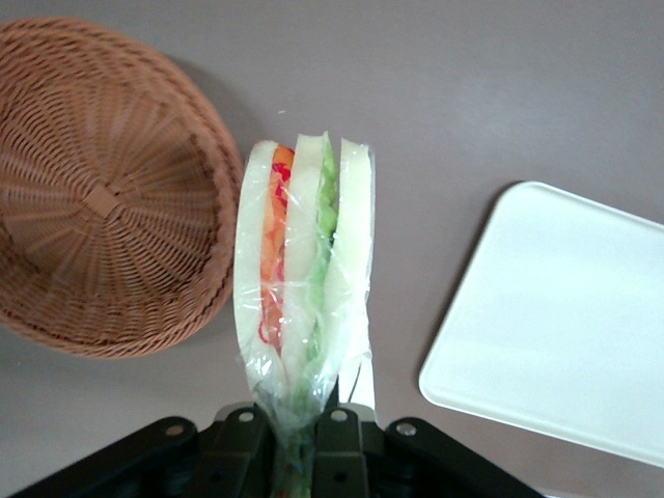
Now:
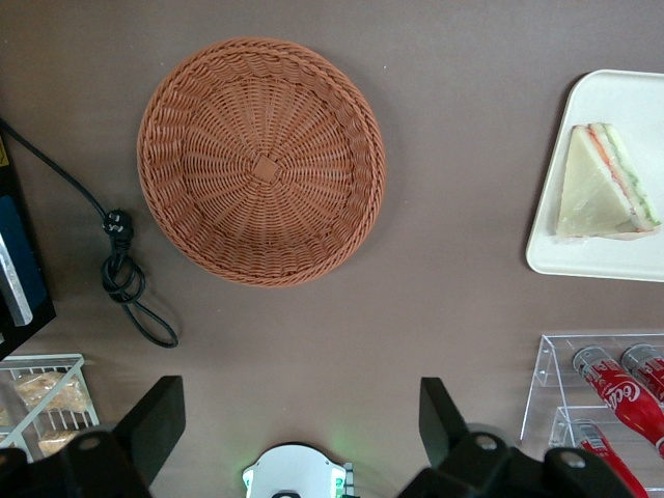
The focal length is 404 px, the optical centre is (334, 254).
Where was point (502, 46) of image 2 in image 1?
[429, 123]
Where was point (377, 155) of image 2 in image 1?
hidden
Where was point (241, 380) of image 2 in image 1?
[35, 458]
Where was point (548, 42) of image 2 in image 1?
[483, 133]
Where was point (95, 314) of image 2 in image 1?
out of view
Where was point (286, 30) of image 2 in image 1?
[162, 33]
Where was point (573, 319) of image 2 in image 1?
hidden
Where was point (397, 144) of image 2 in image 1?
hidden
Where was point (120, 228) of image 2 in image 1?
out of view
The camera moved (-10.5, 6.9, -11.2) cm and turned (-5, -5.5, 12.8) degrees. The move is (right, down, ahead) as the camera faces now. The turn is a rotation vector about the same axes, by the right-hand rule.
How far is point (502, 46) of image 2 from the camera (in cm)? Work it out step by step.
In image 1: (429, 123)
Lens distortion: small
Corrected for the turn = (429, 123) rotated by (5, 5.5, -12.8) degrees = (437, 56)
Parallax in x = 437 - 502 = -65 px
Pixels from centre = 437 - 334 = 103 px
Depth = (focal length * move right - pixels from centre * move ahead) / parallax = (404 * (-10.5) - 103 * (-11.2)) / (-65) = (-4242 - (-1153.6)) / (-65) = -3088.4 / (-65) = 47.5 cm
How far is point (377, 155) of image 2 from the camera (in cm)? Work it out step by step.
In image 1: hidden, so can't triangulate
Estimated depth ~ 46.0 cm
